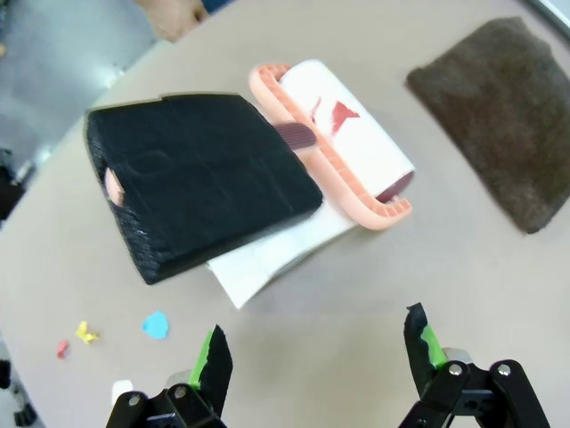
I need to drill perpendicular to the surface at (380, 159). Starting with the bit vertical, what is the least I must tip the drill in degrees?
11 deg
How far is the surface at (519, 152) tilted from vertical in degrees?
87 deg
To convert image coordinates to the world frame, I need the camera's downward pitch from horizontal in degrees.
77 deg
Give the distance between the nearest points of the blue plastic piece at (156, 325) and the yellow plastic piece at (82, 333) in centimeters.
5.7 centimeters
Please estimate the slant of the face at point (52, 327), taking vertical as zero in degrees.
90 deg
